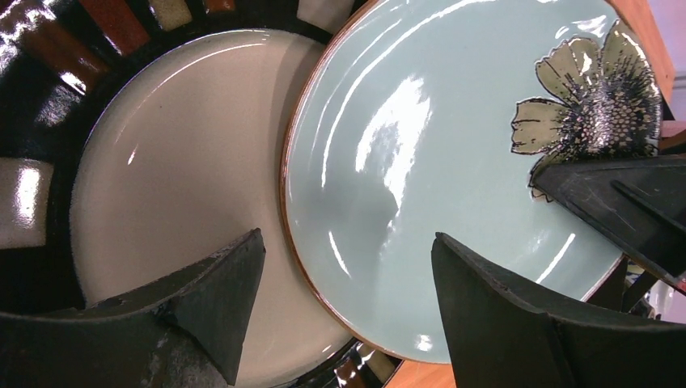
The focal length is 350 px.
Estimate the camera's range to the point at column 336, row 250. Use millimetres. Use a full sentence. Looking through the camera, the point at column 336, row 250 is about 163 millimetres away.
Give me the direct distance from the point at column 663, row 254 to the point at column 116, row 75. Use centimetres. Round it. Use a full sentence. As the crow flies, the point at column 663, row 254 to the point at column 116, row 75 is 25 centimetres.
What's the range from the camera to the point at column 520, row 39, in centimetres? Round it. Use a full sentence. In this image, the depth of the point at column 520, row 39 is roughly 16 centimetres.
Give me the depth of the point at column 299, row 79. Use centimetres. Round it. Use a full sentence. The distance between the lens and the point at column 299, row 79 is 16 centimetres.
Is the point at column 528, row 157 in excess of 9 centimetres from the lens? Yes.
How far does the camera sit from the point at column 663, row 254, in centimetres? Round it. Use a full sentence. The point at column 663, row 254 lies at roughly 17 centimetres from the camera.
